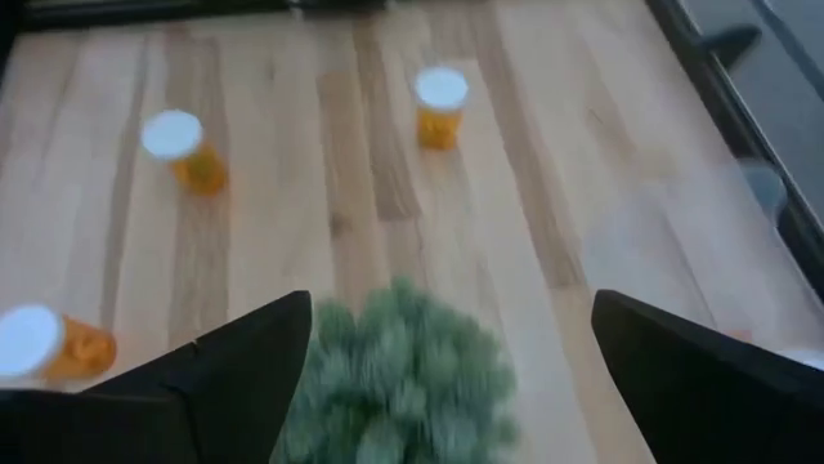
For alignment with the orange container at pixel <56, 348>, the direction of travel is left.
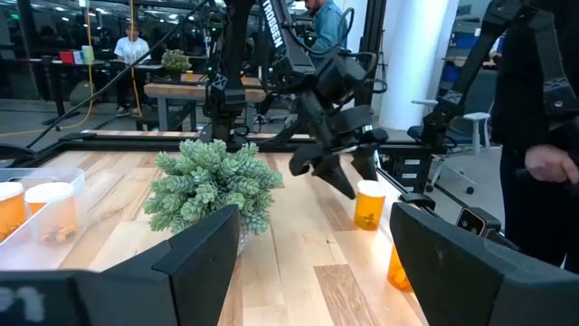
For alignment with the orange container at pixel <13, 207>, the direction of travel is left.
